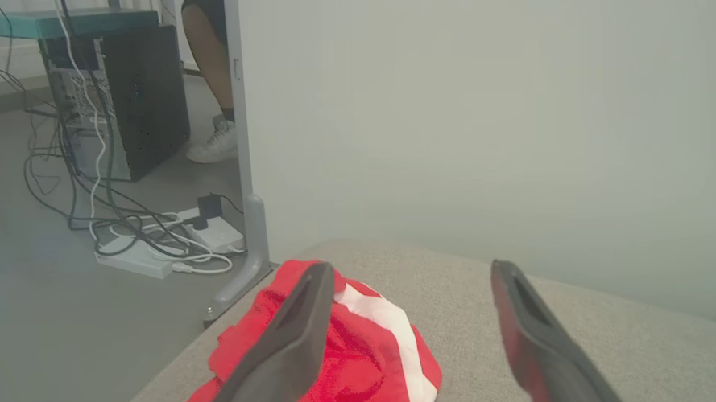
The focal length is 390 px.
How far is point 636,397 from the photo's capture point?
268 millimetres

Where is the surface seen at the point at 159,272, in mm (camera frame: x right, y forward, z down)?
(-497, 1057, 183)

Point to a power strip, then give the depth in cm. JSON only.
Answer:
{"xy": [162, 247], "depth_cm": 114.1}

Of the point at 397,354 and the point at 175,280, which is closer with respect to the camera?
the point at 397,354

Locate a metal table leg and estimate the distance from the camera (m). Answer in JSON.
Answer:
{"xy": [243, 138], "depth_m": 0.844}

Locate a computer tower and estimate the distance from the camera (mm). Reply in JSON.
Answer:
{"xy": [122, 99], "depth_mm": 1428}

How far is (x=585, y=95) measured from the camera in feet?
1.88

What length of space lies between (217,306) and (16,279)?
1.826ft

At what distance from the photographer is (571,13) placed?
545mm

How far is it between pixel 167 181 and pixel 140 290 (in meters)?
0.65

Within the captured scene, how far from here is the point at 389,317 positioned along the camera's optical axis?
0.29m

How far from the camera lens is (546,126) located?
2.004 ft

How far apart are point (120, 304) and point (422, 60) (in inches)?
33.69

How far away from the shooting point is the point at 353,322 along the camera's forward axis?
28.2 cm

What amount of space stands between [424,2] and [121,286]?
0.94m

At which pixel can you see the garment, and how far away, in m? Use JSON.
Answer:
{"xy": [364, 397], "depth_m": 0.252}

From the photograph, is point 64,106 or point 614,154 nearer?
point 614,154

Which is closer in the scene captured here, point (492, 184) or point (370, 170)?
point (492, 184)

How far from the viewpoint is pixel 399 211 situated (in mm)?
775

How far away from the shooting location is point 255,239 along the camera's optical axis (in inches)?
36.89

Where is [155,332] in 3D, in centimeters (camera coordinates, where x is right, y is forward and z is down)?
(-43.1, 88.4, 28.4)
